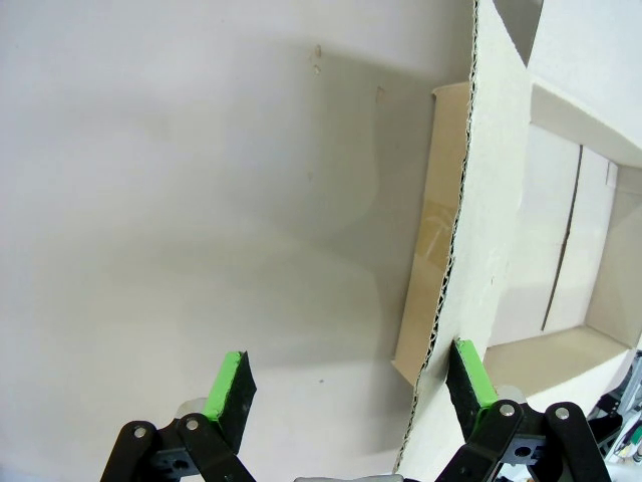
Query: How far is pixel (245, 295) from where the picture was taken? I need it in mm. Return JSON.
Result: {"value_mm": 273}
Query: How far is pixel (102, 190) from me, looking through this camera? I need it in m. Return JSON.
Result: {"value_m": 0.220}
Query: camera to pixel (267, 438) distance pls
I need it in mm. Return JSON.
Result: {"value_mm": 318}
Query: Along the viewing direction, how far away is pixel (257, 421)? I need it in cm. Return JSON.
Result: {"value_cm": 30.8}
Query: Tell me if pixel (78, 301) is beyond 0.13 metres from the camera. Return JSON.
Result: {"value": true}
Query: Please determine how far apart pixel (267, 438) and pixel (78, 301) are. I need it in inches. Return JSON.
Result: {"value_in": 8.4}
